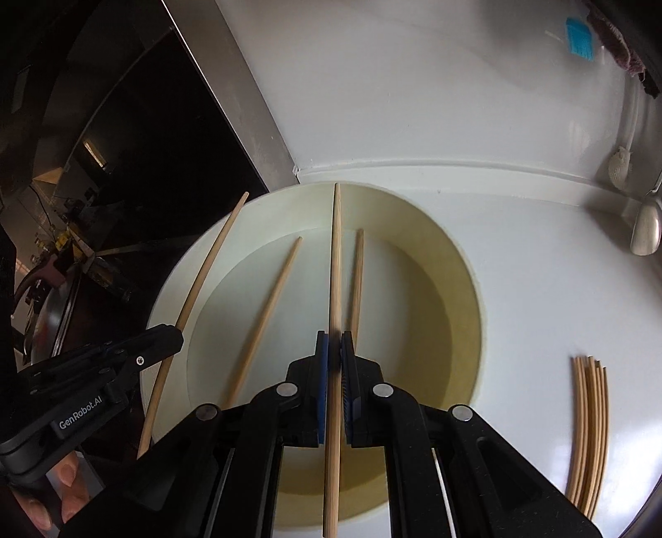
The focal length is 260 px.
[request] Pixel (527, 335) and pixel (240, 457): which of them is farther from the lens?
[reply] pixel (527, 335)
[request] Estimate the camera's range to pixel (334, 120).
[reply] about 258 mm
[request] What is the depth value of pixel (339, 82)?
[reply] about 213 mm
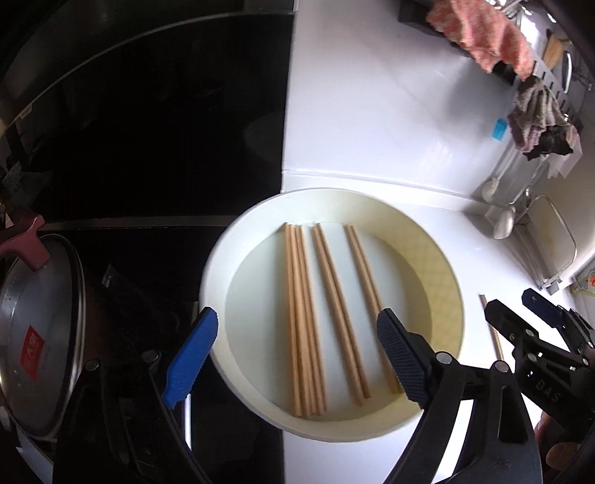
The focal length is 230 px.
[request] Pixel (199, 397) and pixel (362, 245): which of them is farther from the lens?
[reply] pixel (362, 245)
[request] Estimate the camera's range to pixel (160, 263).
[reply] about 289 mm
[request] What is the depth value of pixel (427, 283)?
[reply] about 273 mm
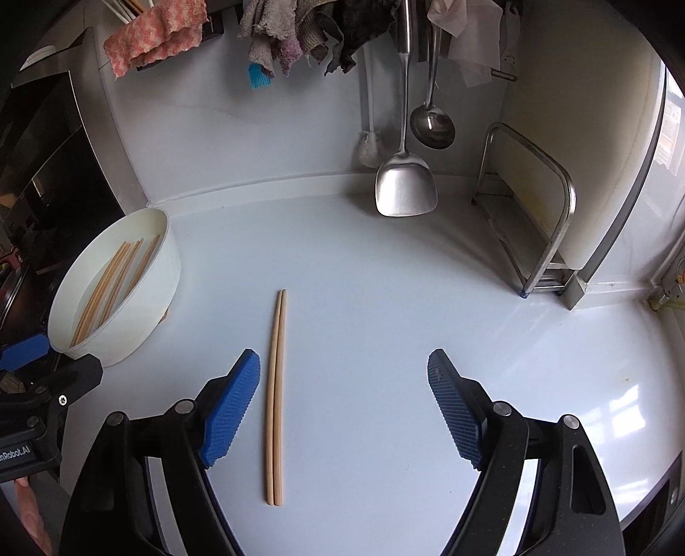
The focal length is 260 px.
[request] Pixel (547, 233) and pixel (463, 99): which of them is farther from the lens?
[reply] pixel (463, 99)
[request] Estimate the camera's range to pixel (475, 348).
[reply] about 249 mm
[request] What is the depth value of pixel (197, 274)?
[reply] about 345 mm
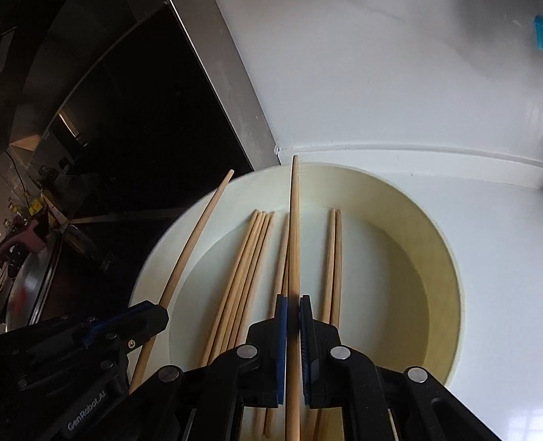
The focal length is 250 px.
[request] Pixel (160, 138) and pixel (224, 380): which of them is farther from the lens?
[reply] pixel (160, 138)
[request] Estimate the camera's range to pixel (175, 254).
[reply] about 264 mm
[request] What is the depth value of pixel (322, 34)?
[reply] about 212 mm
